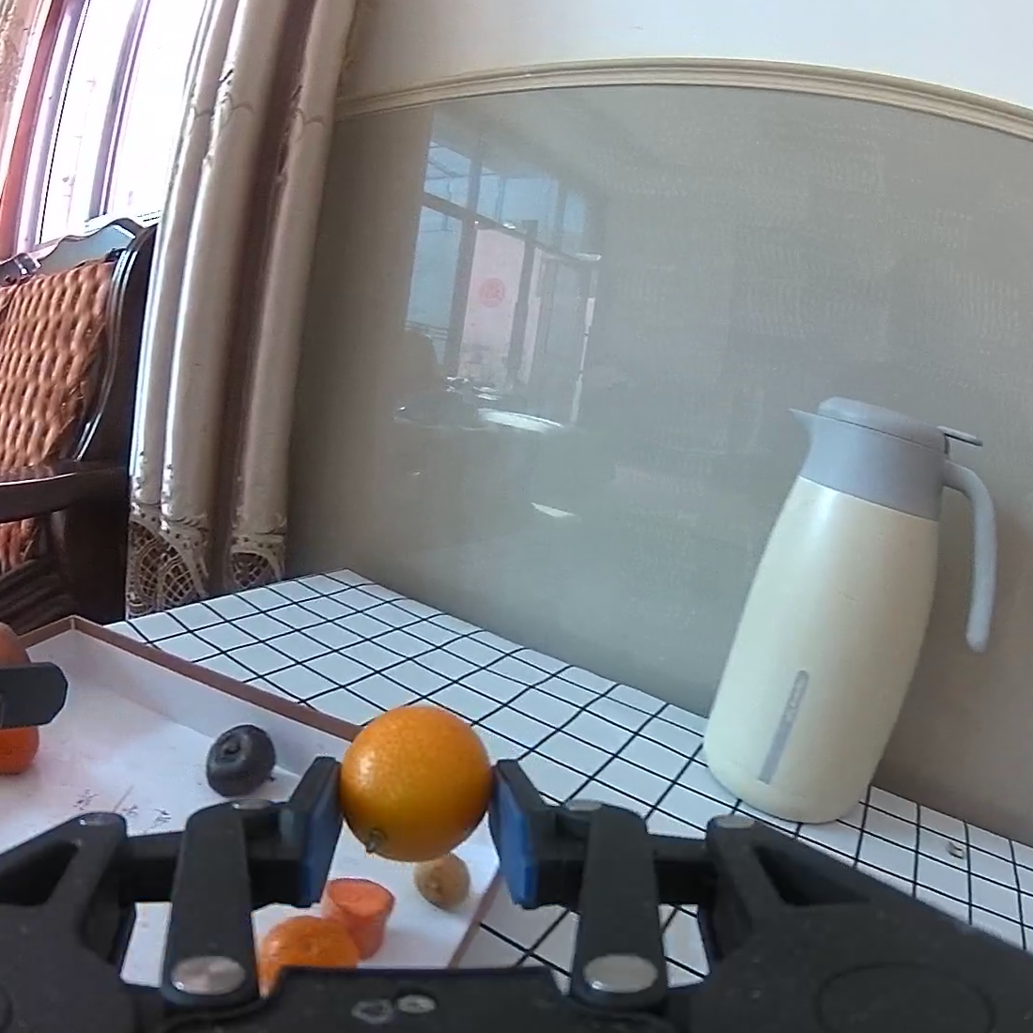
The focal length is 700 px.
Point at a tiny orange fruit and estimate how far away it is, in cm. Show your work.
Position in the image: (415, 775)
Opposite edges: (355, 833), (474, 732)
Span in the image = sqrt((474 - 355)^2 + (833 - 732)^2) = 156 px
Actual span ≈ 3.1 cm
Depth = focal length * actual span / span in the image = 700 * 3.1 / 156 = 13.9 cm
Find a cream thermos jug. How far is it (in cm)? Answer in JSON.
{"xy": [822, 655], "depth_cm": 37.8}
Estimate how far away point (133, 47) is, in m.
1.112
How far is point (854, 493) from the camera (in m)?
0.361
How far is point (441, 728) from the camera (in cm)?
13.8
